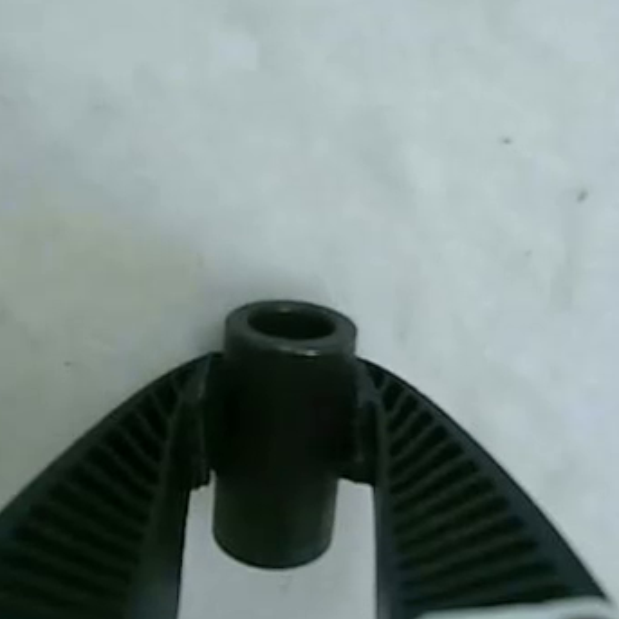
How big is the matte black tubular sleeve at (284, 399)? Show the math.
Actual size ≈ 4.1 cm
Edges: (270, 568), (293, 302)
Size in pixels = √((293 - 270)² + (568 - 302)²) = 267 px
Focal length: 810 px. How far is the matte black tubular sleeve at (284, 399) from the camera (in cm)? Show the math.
Depth = focal length · actual size / size in pixels = 810 · 4.1 / 267 = 12.4 cm
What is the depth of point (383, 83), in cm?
11.8
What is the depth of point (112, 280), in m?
0.125
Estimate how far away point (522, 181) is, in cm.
12.2
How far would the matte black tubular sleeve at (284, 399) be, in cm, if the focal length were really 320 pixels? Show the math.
Depth = focal length · actual size / size in pixels = 320 · 4.1 / 267 = 4.9 cm
